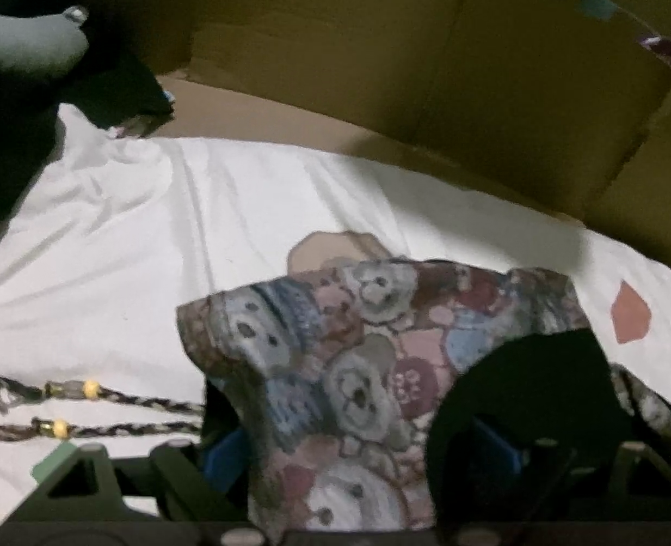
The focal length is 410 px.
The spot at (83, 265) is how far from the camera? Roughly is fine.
about 24 cm

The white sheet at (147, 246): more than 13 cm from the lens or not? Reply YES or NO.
YES

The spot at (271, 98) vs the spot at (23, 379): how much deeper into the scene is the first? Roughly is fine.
about 25 cm

